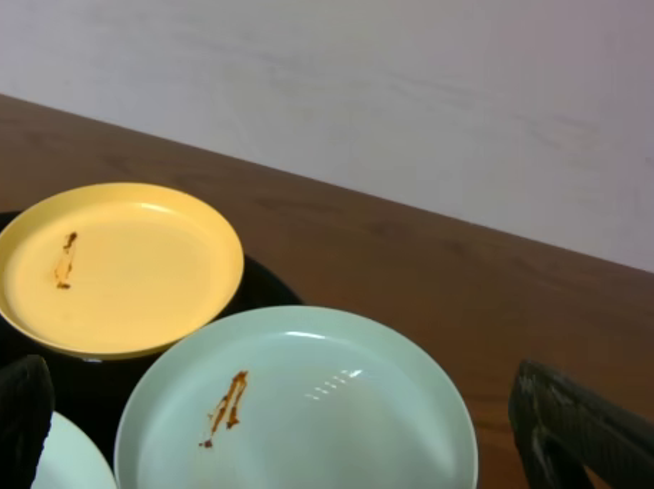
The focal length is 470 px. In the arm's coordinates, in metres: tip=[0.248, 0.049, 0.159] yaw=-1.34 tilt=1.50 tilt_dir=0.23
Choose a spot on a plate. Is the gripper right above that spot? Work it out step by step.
Plate: pixel (296, 398)
Spot straight below the gripper: below the picture
Gap right in the picture: about 0.033 m
Gap up in the picture: about 0.135 m
Picture right, in the arm's axes = (cos(yaw), sin(yaw)) = (cos(-1.34), sin(-1.34)) = (0.229, -0.973)
Picture up, in the arm's axes = (-sin(yaw), cos(yaw)) = (0.973, 0.229)
Move = gap right * picture right + gap up * picture up = 0.033 * (0.229, -0.973) + 0.135 * (0.973, 0.229) = (0.139, -0.001) m
Goal = tip + move = (0.248, 0.049) + (0.139, -0.001) = (0.387, 0.048) m
Length of the move = sqrt(0.139^2 + (-0.001)^2) = 0.139 m
Lined up (within 0.02 m)? 0.139 >= 0.02, so no
